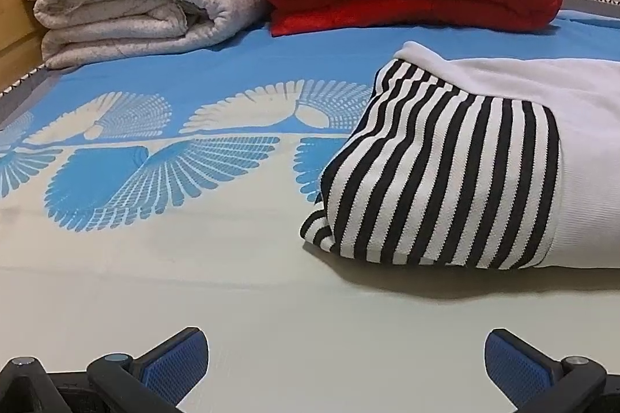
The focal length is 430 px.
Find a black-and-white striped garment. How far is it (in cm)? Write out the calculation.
Pixel: (445, 174)
Endpoints: (342, 148), (556, 218)
Span in the image = √((556 - 342)² + (218 - 148)²) = 225 px
Real span ≈ 14.0 cm
Depth = focal length × real span / span in the image = 430 × 14.0 / 225 = 26.8 cm
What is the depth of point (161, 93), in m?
0.556
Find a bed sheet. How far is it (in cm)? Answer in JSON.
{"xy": [141, 205], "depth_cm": 34.9}
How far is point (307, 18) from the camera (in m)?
0.719
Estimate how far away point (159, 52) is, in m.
0.716
